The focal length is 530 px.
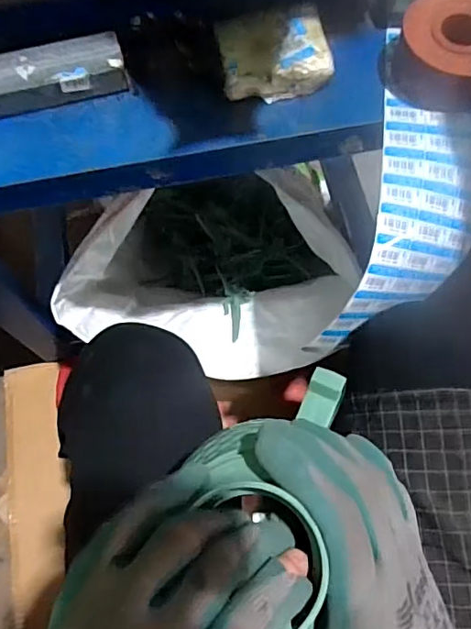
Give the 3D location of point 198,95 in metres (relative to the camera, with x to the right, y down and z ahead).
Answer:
(-0.036, -0.212, 0.521)

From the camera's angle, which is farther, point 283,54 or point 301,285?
point 301,285

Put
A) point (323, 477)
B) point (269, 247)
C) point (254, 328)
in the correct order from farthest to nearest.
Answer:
point (269, 247), point (254, 328), point (323, 477)

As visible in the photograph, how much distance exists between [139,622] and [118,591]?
1.6cm

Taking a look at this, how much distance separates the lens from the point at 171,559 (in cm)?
23.2

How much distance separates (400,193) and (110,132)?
0.265 meters

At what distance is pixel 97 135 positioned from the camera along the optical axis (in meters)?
0.487

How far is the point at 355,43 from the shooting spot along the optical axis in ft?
1.671

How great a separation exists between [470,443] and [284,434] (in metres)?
0.211

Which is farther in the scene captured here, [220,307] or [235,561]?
[220,307]

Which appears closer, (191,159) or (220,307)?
(191,159)

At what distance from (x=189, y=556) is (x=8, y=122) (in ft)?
1.416

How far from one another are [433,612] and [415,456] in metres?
0.166

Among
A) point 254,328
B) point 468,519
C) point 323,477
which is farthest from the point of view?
point 254,328

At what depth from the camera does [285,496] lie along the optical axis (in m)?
0.251

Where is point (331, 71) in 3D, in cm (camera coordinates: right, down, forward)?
(8.6, -21.8, 48.4)

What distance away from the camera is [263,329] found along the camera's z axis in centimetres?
83.8

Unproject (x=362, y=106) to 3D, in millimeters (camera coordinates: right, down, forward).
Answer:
(116, -190, 492)

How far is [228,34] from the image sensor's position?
50.0 centimetres

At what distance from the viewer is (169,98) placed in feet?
1.704

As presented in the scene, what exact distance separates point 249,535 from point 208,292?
739 mm

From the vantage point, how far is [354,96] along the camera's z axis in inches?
19.50

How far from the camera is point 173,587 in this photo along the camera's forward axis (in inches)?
8.80
